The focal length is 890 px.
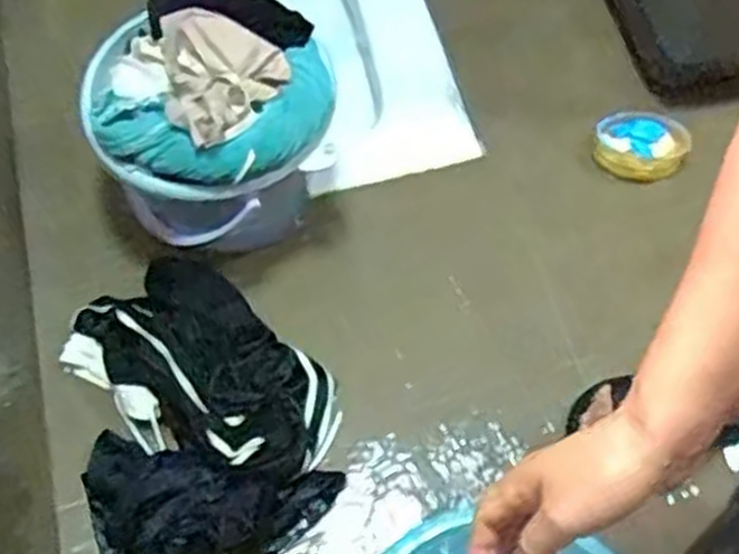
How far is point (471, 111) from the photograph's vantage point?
1373 millimetres

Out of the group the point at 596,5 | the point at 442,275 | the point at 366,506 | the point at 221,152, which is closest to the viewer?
the point at 221,152

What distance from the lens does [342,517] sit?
3.712 ft

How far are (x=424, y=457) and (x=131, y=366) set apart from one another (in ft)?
1.29

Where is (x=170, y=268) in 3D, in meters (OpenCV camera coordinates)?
(-0.264, -0.012, 1.200)

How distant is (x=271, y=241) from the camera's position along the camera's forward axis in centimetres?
124.2

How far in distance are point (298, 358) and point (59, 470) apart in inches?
13.05

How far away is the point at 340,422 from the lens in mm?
1153

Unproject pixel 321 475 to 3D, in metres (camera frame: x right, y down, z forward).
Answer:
(-0.059, 0.246, 1.105)

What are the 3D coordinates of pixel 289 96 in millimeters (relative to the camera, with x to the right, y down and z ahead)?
(-93, -211, 1052)

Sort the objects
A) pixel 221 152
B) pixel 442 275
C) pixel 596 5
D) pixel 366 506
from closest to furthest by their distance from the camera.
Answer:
pixel 221 152 < pixel 366 506 < pixel 442 275 < pixel 596 5

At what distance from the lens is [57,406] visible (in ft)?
3.92

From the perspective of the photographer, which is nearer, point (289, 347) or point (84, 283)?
point (289, 347)

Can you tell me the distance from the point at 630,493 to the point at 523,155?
3.069 ft

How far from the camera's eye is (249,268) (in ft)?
4.02

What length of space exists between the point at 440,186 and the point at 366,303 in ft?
0.71

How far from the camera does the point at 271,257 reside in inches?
48.77

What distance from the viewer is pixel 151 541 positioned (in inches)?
40.73

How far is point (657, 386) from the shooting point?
43.2cm

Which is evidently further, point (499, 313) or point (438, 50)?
point (438, 50)

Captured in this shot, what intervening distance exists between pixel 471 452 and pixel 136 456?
424mm

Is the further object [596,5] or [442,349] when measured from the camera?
[596,5]

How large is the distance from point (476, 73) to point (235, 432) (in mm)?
671
